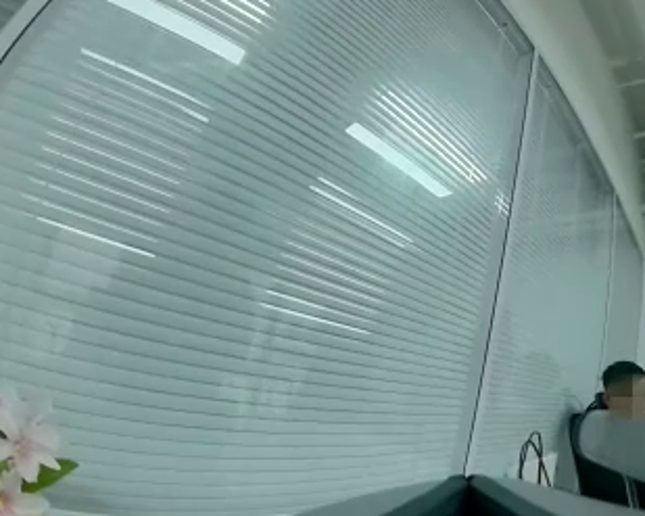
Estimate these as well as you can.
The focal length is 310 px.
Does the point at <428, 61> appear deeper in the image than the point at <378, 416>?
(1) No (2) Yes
(2)
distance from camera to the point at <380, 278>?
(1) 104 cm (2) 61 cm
(2)
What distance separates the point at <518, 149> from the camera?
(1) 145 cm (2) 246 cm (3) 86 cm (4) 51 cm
(3)
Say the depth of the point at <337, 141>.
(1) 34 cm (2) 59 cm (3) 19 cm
(2)
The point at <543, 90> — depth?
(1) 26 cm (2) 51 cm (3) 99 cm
(3)
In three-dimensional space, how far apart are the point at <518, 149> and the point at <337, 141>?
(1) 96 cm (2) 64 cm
(2)
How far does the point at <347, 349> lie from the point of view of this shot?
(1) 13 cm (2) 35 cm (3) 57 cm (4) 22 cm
(3)
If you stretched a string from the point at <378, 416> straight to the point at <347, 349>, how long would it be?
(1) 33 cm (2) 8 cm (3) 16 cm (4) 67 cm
(3)
